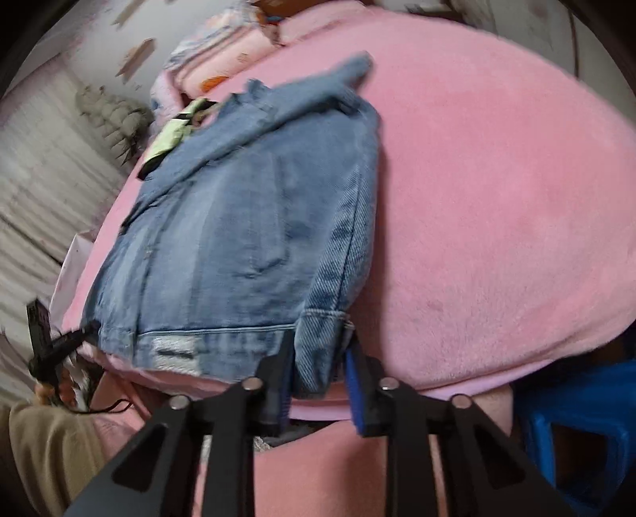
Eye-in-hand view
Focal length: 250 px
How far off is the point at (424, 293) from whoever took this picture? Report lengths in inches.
5 inches
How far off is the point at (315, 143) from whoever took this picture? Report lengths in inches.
8 inches
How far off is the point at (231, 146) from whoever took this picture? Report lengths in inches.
12 inches
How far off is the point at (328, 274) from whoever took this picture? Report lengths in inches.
4 inches
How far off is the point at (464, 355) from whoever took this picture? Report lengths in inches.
4 inches
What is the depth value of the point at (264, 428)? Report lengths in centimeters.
6 centimeters
